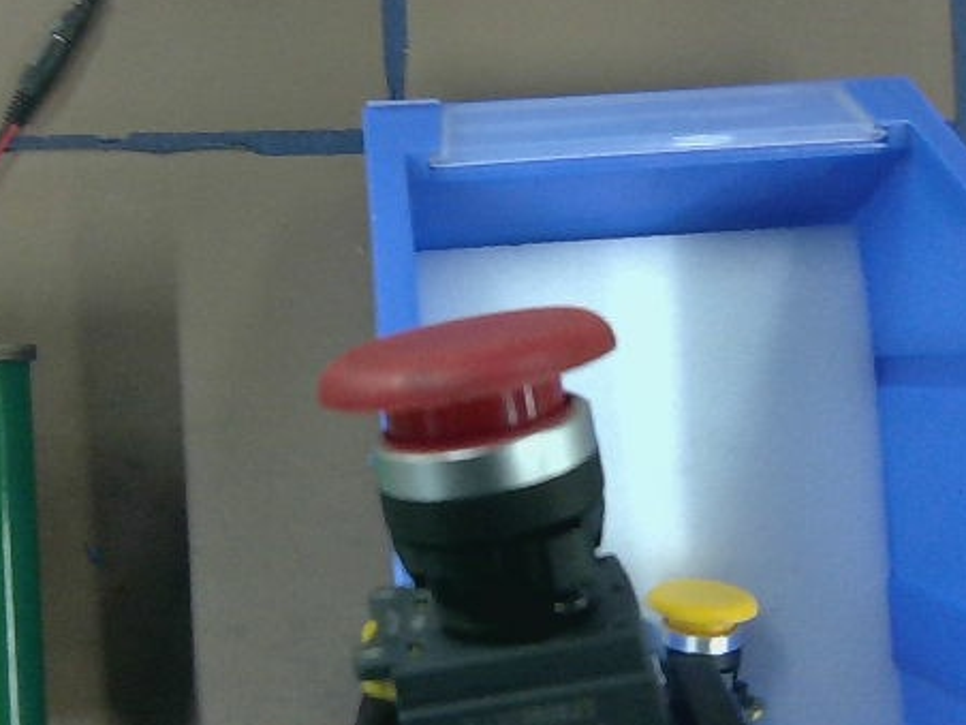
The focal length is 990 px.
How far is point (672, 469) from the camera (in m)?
0.372
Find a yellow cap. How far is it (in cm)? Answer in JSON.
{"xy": [699, 608], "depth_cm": 34.3}
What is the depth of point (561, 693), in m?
0.131
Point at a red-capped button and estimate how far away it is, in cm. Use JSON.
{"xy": [475, 379], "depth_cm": 13.1}
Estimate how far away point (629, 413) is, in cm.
37.1
